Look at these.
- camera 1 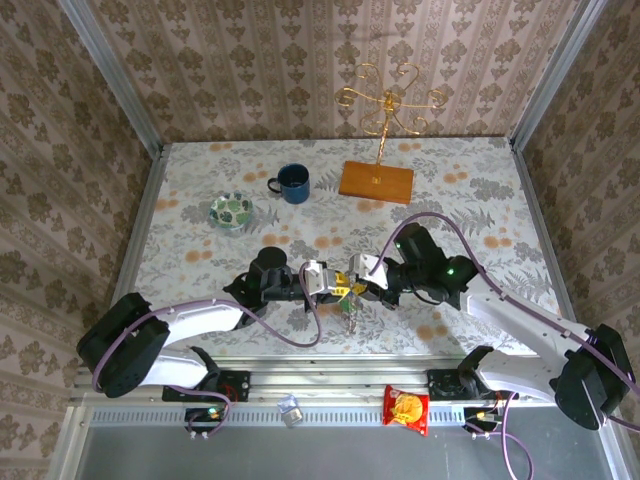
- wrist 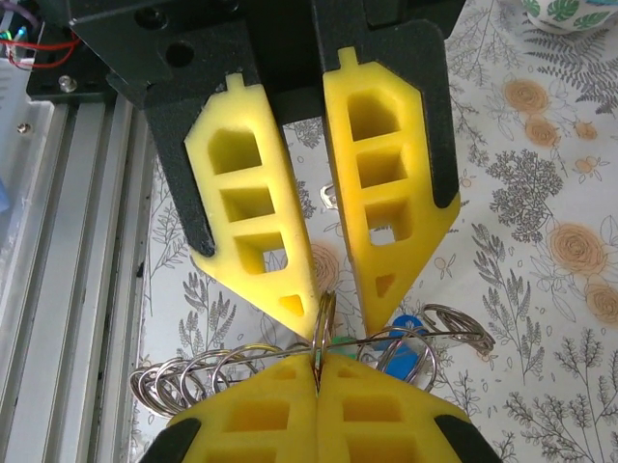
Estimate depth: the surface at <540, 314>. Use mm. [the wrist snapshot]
251 mm
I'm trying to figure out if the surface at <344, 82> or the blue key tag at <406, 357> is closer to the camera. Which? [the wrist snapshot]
the surface at <344, 82>
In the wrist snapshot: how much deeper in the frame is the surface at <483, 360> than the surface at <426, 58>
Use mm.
157 mm
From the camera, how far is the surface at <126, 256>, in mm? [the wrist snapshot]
266 mm
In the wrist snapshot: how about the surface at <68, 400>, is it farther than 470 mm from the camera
no
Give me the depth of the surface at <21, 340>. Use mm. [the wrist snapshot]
234 mm
